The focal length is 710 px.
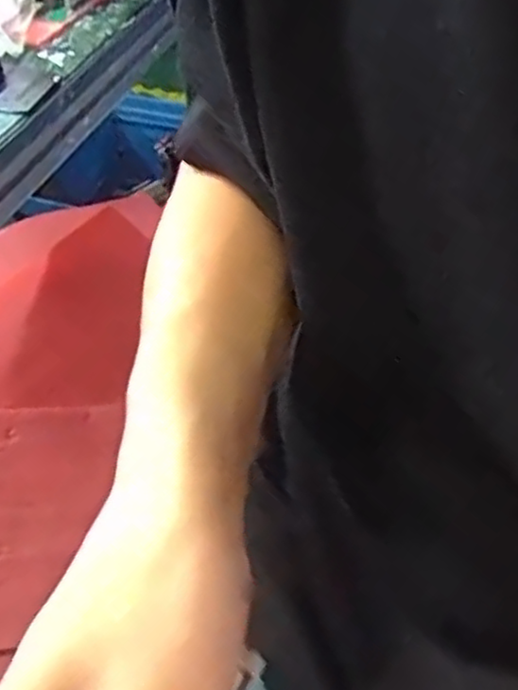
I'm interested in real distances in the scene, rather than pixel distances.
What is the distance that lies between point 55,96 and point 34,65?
0.033 meters

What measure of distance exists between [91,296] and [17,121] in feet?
1.426

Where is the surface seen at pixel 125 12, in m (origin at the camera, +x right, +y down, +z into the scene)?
(-0.115, -0.287, 0.598)

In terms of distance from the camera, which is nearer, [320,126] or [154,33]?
[320,126]

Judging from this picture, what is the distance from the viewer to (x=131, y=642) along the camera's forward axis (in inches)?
7.23

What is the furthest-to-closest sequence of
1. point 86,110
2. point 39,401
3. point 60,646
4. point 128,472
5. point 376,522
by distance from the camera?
point 39,401 > point 86,110 > point 376,522 > point 128,472 > point 60,646

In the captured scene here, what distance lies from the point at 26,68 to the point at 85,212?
682 mm

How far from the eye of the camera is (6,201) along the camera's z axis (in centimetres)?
53.0

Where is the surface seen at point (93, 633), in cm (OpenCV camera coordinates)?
(-4.4, 7.6, 18.9)

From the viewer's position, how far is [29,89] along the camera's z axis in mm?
525

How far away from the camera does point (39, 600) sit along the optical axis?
0.768 m

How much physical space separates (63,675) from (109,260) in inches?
33.35

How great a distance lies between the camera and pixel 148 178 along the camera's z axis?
1435 mm

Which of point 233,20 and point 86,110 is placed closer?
point 233,20

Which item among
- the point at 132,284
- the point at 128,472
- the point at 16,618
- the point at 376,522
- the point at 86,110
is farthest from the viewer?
the point at 132,284

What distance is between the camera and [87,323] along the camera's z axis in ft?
3.014

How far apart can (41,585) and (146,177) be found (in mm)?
885

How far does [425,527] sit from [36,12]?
0.489m

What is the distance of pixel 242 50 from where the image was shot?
0.267m

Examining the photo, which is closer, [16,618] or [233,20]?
[233,20]

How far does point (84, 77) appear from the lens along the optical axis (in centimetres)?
55.8

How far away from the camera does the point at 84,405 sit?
885 millimetres

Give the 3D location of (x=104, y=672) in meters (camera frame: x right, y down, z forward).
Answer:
(-0.039, 0.082, 0.182)
